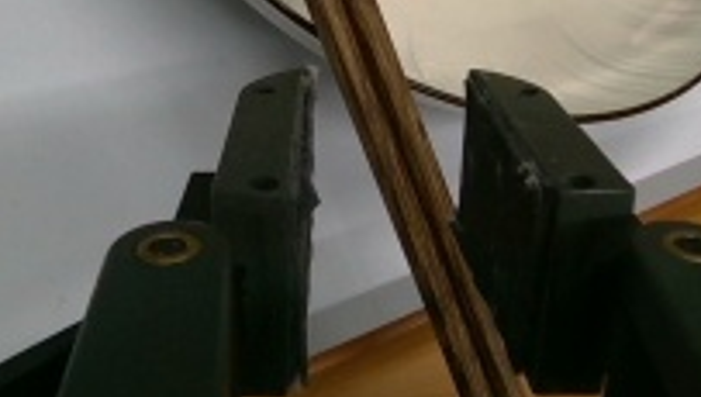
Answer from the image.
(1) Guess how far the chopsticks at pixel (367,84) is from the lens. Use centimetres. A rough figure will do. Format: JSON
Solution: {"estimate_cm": 11}
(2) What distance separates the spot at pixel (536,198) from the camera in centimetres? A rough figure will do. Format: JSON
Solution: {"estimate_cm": 8}
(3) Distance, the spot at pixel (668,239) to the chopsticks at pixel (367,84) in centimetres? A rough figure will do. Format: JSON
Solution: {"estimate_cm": 5}
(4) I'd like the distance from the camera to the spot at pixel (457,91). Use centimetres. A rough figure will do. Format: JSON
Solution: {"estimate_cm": 16}
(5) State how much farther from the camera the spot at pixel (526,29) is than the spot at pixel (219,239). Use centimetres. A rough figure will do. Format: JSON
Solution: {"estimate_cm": 11}
